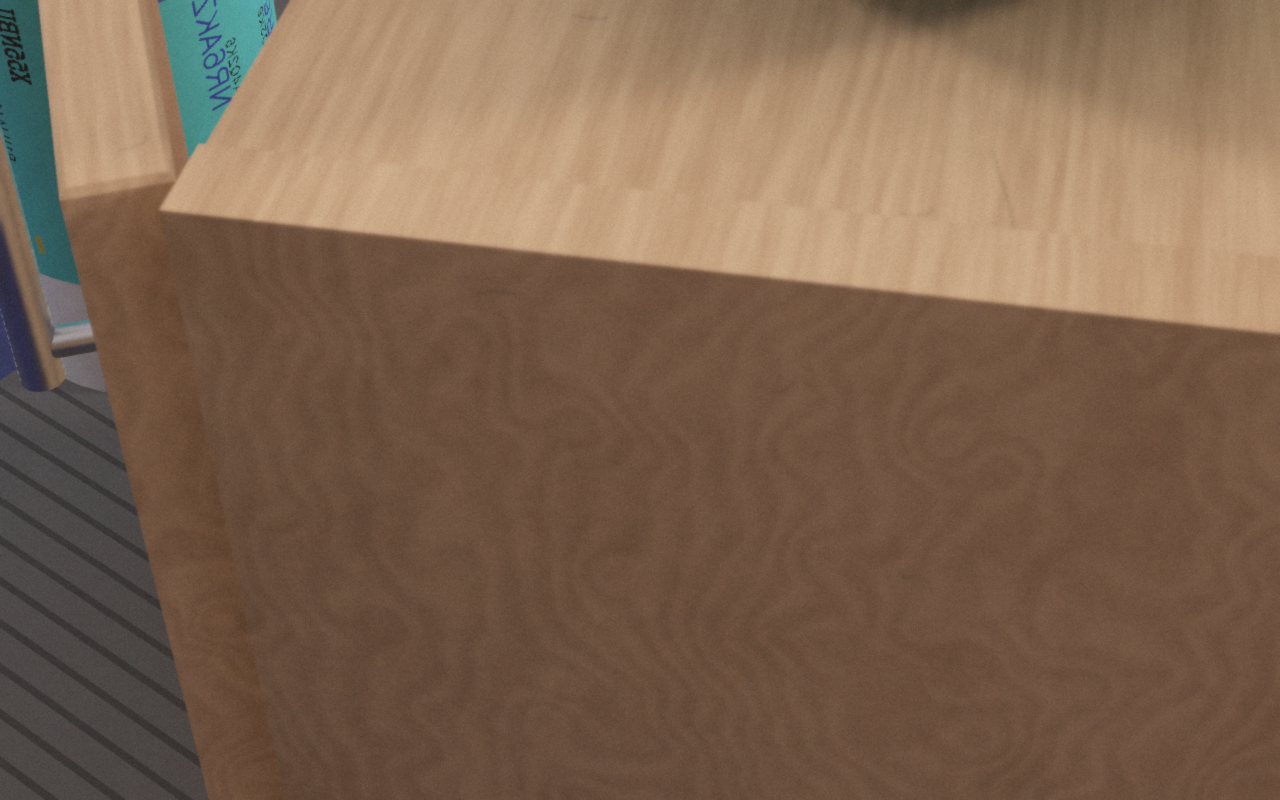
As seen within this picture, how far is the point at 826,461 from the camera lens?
269 mm

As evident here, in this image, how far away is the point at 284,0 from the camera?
230.5 centimetres

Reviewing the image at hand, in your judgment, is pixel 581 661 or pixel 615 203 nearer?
pixel 615 203

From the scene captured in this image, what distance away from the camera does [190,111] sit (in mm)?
585

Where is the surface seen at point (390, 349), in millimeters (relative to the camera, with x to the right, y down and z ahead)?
(-30, -6, 271)

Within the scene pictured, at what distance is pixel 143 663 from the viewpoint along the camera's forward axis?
1.855 ft

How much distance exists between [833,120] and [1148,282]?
4.7 cm

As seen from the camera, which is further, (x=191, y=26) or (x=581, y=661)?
(x=191, y=26)

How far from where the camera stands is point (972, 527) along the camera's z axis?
0.889 feet

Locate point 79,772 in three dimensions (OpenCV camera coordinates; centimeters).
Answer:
(-13.6, 9.0, 54.0)

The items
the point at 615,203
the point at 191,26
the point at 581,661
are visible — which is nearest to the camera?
the point at 615,203

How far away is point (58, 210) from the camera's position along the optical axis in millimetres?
598

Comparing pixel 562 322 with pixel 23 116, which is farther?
pixel 23 116

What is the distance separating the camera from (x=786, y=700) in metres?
0.300

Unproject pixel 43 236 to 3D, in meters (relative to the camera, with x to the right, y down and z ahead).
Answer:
(-0.162, -0.045, 0.608)

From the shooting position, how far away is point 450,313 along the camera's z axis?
0.870ft

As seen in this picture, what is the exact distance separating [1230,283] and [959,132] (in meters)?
0.041

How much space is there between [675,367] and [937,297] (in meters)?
0.033

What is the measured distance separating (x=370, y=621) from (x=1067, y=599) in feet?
0.312

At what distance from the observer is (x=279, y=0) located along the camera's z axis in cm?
230.5

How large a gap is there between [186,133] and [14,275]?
0.089 m

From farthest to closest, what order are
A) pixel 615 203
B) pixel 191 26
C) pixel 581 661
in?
pixel 191 26 → pixel 581 661 → pixel 615 203

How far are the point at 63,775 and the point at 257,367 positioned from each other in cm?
29.3
